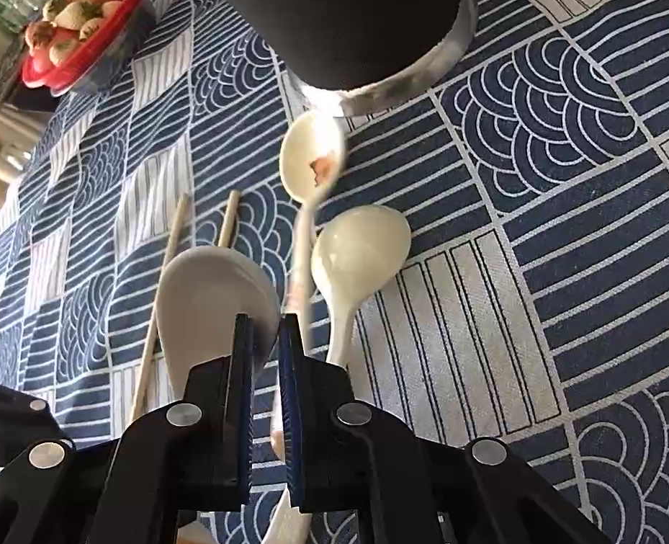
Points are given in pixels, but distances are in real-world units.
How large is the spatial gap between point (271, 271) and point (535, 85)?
14.7cm

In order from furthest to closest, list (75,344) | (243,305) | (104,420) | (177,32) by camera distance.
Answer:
(177,32) → (75,344) → (104,420) → (243,305)

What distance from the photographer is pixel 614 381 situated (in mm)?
121

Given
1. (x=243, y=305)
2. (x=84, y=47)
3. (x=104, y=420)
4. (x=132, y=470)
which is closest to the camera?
(x=132, y=470)

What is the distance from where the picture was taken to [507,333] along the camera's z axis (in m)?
0.145

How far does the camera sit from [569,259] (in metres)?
0.141

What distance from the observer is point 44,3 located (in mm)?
602

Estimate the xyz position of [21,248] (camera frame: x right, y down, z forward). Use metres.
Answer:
(-0.315, -0.016, 0.370)

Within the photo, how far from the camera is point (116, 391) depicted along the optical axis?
9.10 inches

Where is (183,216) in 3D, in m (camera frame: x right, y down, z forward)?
(-0.089, -0.032, 0.251)

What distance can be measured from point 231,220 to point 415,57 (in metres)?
0.124

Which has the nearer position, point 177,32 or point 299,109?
point 299,109

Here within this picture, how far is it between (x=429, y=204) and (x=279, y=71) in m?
0.145

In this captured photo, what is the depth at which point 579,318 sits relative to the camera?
0.134m

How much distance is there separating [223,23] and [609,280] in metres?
0.339

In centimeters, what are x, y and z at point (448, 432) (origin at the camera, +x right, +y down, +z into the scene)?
(4.1, 5.6, 14.4)

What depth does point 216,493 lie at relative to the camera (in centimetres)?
6.8

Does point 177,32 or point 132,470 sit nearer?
point 132,470

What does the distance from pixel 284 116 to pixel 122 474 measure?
0.215m

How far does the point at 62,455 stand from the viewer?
6.3 cm

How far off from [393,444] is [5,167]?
3.908 feet

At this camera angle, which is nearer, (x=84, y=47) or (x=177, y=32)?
(x=84, y=47)

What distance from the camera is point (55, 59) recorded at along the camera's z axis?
322mm
